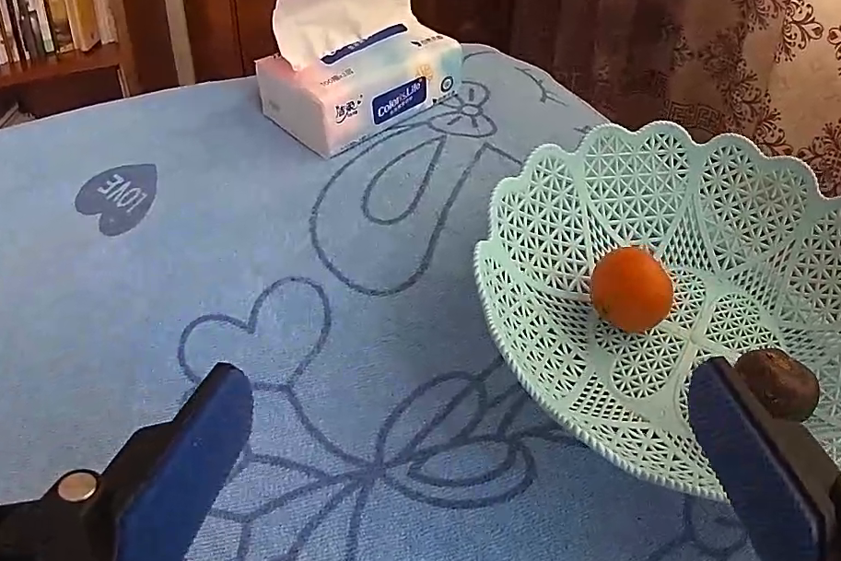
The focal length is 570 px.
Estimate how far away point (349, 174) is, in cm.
35.0
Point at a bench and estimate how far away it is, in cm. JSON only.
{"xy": [16, 334], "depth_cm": 22.5}
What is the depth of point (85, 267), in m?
0.270
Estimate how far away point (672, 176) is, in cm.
30.7
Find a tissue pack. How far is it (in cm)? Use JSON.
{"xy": [356, 97], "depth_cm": 36.0}
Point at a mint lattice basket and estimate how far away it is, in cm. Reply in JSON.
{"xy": [826, 226], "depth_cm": 26.8}
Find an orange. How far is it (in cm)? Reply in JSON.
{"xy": [628, 287], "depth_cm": 24.1}
